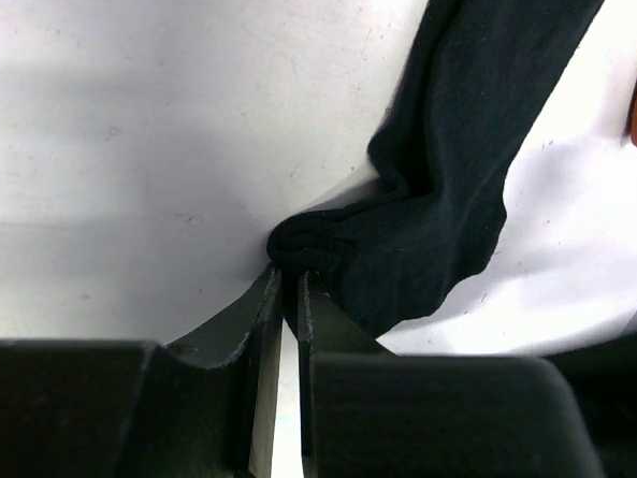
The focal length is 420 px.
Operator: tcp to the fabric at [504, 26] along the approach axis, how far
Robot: 68 mm in the pointing direction.
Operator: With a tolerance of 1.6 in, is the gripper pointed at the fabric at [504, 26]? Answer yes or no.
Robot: no
